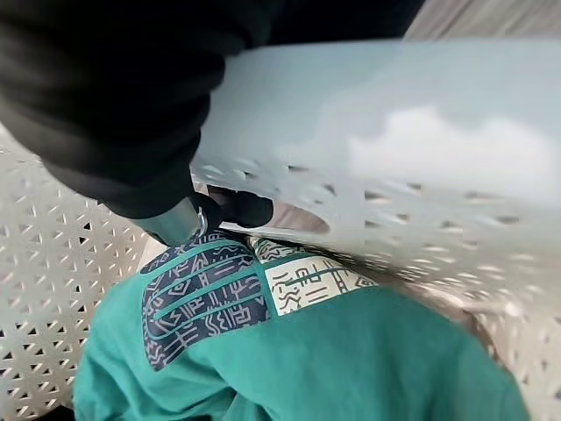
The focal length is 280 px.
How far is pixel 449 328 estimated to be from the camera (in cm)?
10.4

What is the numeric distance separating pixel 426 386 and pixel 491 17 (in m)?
0.156

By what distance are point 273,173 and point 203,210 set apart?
0.137 ft

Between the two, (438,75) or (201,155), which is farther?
(201,155)

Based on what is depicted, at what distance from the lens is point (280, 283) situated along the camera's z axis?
11.4 centimetres

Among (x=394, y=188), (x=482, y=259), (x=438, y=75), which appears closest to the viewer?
(x=438, y=75)

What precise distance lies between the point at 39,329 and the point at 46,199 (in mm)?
92

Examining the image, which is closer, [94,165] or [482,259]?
[94,165]

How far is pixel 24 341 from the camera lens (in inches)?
7.50

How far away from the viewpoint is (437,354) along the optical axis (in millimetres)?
99

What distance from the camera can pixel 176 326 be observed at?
0.384 ft

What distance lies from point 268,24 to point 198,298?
102mm

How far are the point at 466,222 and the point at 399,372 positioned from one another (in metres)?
0.061

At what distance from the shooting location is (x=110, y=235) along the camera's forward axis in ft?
0.737

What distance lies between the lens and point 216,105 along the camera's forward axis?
60mm

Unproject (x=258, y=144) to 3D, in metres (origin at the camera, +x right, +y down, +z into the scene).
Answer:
(-0.002, -0.018, 0.064)

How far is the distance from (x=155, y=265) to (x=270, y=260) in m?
0.059

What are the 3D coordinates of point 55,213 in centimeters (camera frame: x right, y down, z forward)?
(-15.0, -0.7, 19.7)

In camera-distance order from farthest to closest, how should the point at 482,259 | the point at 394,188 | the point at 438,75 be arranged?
the point at 482,259, the point at 394,188, the point at 438,75

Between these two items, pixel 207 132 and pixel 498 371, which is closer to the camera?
pixel 207 132

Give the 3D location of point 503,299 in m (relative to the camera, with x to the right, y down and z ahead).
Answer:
(0.092, 0.030, 0.108)

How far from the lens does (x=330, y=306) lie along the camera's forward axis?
10.7 centimetres

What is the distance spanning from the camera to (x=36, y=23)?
0.111 ft
